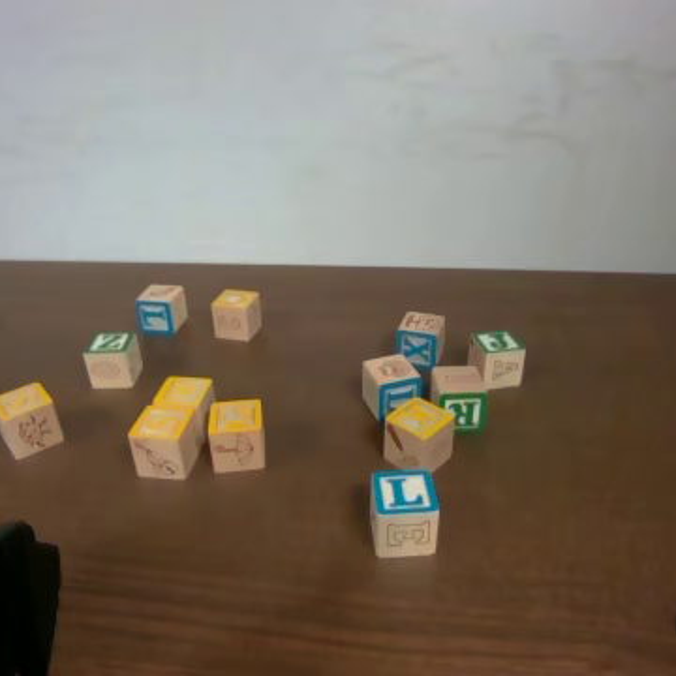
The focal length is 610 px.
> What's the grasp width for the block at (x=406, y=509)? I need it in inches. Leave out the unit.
1.3
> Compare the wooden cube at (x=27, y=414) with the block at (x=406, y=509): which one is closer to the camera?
block
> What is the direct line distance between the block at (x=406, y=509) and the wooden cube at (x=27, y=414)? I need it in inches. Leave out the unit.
9.4
